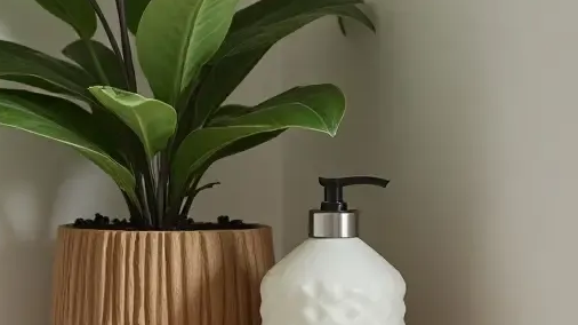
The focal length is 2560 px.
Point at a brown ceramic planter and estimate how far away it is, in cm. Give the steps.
Location: (161, 319)
Edges: (54, 314), (257, 324)
Size in the image = sqrt((257 - 54)^2 + (324 - 314)^2) = 203 px
Physical size ≈ 14.2 cm
Depth = focal length * physical size / size in the image = 2560 * 14.2 / 203 = 179.1 cm
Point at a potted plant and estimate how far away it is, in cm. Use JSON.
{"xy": [162, 139], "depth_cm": 177.9}
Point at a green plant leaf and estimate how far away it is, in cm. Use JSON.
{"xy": [42, 125], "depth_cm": 177.1}
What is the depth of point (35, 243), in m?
1.934
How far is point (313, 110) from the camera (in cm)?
173.7
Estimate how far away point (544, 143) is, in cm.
169.8
